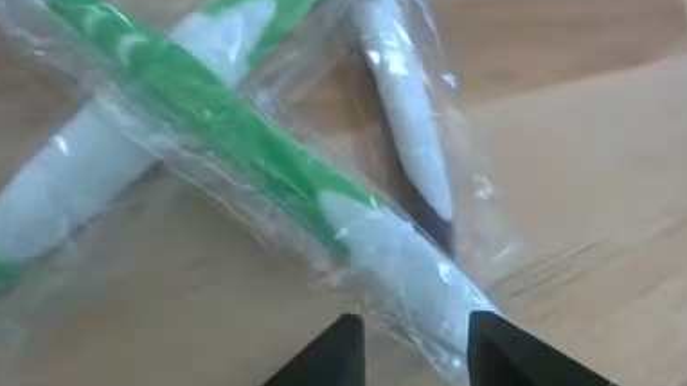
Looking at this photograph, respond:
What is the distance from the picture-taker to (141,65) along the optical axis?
10.4cm

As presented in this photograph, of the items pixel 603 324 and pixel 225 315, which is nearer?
pixel 225 315

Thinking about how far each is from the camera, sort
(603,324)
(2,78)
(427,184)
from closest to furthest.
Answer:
(2,78) → (427,184) → (603,324)

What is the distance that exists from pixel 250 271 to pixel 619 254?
0.360 feet

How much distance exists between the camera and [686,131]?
0.18m

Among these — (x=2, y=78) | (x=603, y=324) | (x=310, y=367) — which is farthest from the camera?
(x=603, y=324)

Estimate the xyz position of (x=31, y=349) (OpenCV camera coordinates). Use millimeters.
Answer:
(-51, 26, 96)

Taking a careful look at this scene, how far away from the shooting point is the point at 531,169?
15.2 cm

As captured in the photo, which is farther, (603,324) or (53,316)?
(603,324)

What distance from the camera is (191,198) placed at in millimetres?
111

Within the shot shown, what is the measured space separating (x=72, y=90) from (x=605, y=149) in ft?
0.45

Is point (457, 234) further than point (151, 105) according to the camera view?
Yes

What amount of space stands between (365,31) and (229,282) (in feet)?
0.21

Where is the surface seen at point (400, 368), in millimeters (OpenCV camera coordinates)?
(13, 39, 126)

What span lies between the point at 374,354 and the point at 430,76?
6.6 centimetres

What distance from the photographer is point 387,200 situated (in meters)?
0.13

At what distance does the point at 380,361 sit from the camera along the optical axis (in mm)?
125

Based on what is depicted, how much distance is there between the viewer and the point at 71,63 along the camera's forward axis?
104mm

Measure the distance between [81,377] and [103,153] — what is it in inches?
1.51

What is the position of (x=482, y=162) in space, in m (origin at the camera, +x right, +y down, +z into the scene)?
(0.035, -0.007, 0.145)

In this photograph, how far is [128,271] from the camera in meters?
0.10

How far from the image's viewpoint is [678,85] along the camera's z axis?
0.613ft
